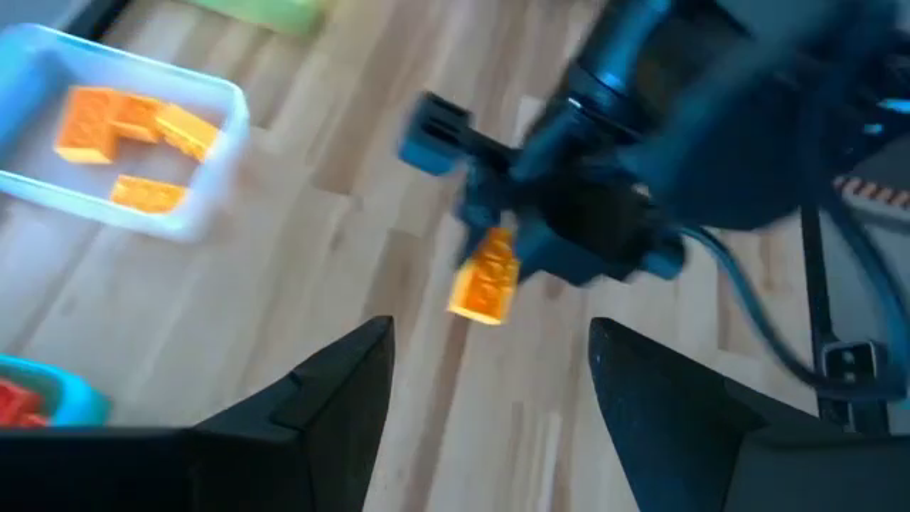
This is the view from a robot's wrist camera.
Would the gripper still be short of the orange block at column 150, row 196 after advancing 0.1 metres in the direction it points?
Yes.

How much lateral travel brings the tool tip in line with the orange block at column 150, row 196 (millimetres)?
Looks like 254 millimetres to the left.

